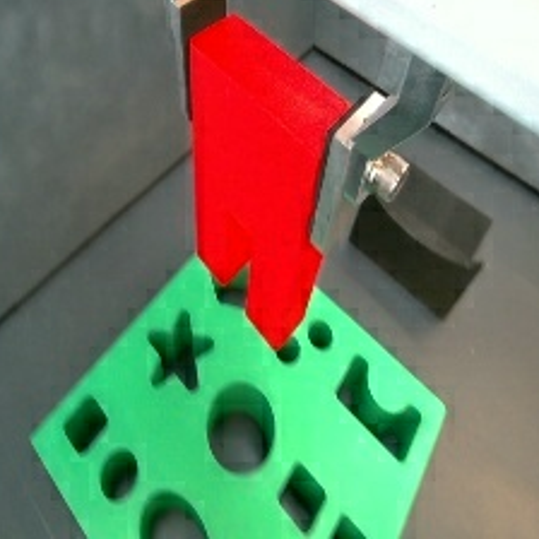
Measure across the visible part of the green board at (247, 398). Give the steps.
True size ≈ 29.6 cm
Opposite edges: (66, 398), (436, 398)
Apparent size = 436 − 66 = 370 px
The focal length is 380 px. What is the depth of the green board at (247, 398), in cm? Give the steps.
Depth = focal length × true size / apparent size = 380 × 29.6 / 370 = 30.4 cm
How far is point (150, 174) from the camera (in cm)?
46.1
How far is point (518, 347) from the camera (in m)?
0.385
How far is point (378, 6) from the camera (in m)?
0.074
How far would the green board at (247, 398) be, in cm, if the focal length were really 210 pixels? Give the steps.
Depth = focal length × true size / apparent size = 210 × 29.6 / 370 = 16.8 cm
